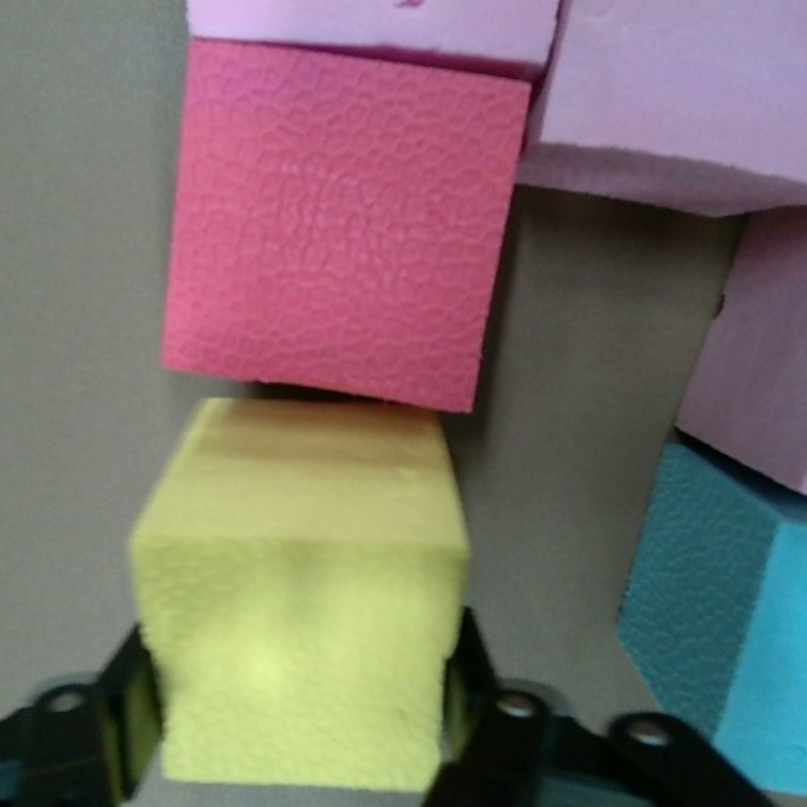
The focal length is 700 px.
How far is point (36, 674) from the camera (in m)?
0.212
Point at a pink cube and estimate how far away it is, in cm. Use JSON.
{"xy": [806, 389], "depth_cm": 13.7}
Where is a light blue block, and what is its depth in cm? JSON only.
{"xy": [773, 610], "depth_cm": 13.6}
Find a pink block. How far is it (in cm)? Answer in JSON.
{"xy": [345, 182], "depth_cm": 12.2}
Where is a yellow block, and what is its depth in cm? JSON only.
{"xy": [299, 547], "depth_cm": 12.3}
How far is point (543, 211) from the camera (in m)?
0.177
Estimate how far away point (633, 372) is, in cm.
18.5
